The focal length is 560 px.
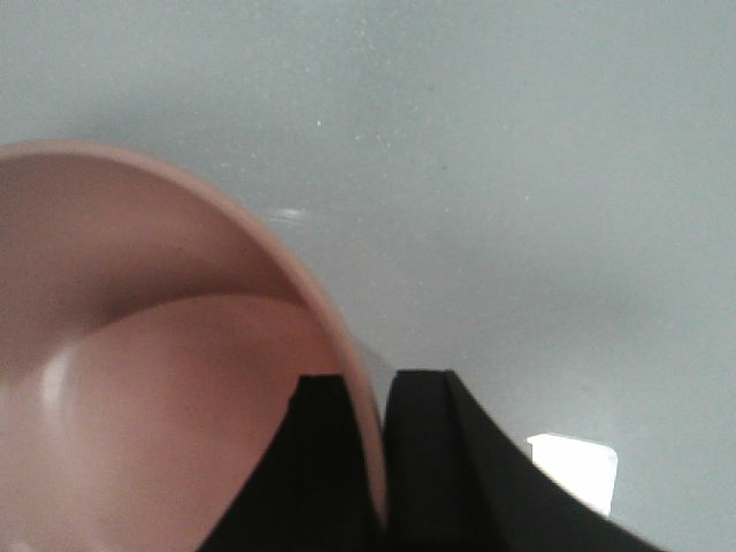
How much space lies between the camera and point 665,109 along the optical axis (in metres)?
0.17

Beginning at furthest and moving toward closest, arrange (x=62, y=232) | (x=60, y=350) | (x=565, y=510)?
(x=60, y=350) → (x=62, y=232) → (x=565, y=510)

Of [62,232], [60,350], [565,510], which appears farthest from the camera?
[60,350]

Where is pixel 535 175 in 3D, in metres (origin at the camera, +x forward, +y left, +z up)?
(0.171, -0.051, 0.026)

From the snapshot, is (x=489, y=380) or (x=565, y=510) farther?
(x=489, y=380)

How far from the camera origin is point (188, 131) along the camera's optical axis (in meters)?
0.19

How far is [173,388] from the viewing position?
0.16m

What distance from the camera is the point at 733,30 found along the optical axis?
0.540 ft

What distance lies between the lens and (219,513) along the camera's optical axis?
6.13 inches

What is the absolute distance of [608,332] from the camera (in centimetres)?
16.6

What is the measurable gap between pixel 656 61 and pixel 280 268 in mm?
125

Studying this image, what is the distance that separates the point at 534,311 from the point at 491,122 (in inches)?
2.30

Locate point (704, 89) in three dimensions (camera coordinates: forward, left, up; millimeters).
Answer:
(165, -98, 50)

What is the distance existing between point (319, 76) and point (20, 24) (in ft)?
0.35

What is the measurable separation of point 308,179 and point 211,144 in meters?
0.04

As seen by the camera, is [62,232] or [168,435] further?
[168,435]

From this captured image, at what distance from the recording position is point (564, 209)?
169 mm

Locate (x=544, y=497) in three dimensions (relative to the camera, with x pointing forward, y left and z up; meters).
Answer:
(0.072, -0.023, -0.030)

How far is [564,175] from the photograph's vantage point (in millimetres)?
170

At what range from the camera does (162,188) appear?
131 millimetres

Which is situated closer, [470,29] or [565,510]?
[565,510]

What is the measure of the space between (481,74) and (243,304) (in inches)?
3.92

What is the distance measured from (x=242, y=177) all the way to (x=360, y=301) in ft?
0.18
